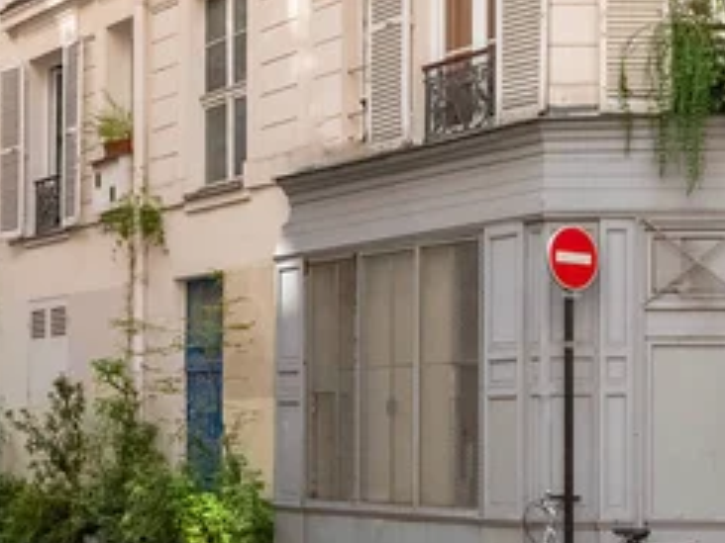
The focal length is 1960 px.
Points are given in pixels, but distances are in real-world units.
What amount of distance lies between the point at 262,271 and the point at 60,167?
5.33 m

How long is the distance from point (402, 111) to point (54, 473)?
6790 millimetres

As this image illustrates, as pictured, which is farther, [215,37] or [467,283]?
[215,37]

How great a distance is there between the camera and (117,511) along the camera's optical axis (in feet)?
58.1

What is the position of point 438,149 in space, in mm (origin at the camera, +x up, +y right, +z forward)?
(879, 546, 14131)

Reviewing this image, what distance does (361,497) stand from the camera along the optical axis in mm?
15362

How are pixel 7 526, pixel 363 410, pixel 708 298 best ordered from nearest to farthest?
1. pixel 708 298
2. pixel 363 410
3. pixel 7 526

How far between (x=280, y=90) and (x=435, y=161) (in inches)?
108

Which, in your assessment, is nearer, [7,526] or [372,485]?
[372,485]

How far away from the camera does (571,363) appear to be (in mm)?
12942

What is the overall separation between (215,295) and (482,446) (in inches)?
182

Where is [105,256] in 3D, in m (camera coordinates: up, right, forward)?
(0.15, -2.53, 19.74)

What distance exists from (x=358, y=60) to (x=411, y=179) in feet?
4.97

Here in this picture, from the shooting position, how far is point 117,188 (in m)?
19.6

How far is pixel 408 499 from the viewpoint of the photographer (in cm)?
1478

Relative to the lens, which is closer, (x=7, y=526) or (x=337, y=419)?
(x=337, y=419)

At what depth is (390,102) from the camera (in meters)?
15.1

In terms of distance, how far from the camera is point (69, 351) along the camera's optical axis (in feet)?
67.8

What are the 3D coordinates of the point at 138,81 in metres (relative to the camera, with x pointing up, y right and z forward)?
(1.81, -2.12, 18.96)

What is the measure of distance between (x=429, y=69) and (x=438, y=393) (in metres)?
2.44

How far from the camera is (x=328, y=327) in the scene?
15.9 m

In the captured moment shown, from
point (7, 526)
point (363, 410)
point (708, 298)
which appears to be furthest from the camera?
point (7, 526)

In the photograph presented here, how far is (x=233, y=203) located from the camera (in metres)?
17.3
